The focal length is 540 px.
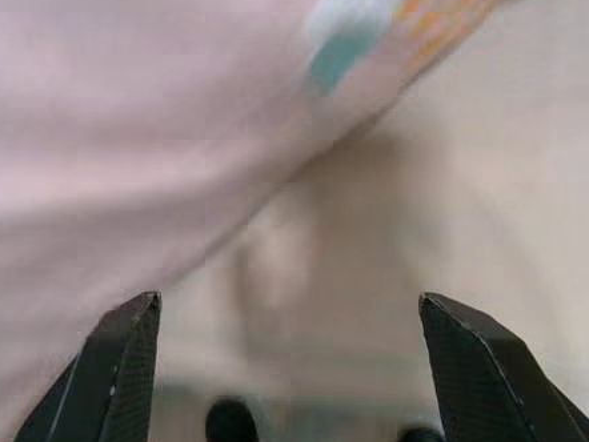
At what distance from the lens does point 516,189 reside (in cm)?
19.2

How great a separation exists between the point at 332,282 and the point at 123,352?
127 mm

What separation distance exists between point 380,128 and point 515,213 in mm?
55

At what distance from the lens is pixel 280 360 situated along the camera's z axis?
20.3 cm

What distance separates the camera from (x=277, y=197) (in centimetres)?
20.6

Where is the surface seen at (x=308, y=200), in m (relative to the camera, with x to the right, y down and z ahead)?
(0.005, -0.008, 0.204)

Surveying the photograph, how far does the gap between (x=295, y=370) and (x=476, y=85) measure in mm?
122

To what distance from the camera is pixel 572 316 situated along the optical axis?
18.3 centimetres

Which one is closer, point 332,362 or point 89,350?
point 89,350

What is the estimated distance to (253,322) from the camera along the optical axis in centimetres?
20.5

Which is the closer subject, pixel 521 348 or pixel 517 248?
pixel 521 348

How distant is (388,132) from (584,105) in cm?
6.4

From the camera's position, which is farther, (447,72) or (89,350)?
(447,72)

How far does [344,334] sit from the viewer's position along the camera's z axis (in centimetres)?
19.8

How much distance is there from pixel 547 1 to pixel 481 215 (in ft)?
0.250

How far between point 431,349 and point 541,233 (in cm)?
9.9

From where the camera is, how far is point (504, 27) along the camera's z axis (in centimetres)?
19.7

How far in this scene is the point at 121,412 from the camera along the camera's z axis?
77 mm

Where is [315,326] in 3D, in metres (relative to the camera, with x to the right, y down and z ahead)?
(0.007, 0.039, 0.201)

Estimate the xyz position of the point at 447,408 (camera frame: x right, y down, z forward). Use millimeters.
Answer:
(27, 34, 99)

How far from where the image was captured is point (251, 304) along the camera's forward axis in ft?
0.674
